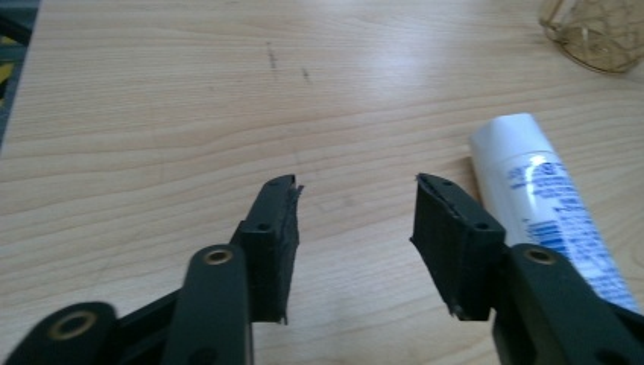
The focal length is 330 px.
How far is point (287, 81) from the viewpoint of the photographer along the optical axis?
0.219 metres

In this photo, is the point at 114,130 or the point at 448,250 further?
the point at 114,130

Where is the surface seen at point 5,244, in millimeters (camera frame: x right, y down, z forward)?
(-136, 26, 141)

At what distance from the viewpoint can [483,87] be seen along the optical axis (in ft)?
0.802

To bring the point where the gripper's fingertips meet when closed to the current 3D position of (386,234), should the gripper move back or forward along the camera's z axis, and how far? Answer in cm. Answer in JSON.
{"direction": "forward", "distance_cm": 5.3}

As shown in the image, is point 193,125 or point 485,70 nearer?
point 193,125

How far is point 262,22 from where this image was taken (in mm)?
253

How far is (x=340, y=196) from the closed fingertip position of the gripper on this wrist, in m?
0.062

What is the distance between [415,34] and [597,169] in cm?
16.4

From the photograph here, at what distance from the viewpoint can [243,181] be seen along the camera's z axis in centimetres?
17.3

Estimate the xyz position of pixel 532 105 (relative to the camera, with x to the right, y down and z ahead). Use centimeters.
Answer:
(15.5, -5.7, 24.1)

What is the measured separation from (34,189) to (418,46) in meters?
0.264

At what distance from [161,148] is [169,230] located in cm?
5.0

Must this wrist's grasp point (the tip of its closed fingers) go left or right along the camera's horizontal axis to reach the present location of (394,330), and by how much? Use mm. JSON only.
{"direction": "right", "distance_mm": 21}

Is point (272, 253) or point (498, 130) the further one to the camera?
point (498, 130)

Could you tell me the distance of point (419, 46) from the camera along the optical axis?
10.34 inches

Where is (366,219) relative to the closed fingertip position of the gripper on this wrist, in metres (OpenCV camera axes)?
(0.013, 0.012, 0.057)

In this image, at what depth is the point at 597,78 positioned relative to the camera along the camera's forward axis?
10.68 inches

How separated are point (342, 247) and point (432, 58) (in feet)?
0.579

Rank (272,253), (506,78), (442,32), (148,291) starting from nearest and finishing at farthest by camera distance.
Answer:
1. (272,253)
2. (148,291)
3. (506,78)
4. (442,32)

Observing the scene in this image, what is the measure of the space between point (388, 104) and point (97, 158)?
0.173 m

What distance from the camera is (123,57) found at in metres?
0.212

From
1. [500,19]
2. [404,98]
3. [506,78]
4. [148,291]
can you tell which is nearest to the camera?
[148,291]

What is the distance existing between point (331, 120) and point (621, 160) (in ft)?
0.652

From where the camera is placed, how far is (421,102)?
22.6cm

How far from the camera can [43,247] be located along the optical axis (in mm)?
142

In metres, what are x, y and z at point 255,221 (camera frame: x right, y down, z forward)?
(-0.016, 0.009, 0.077)
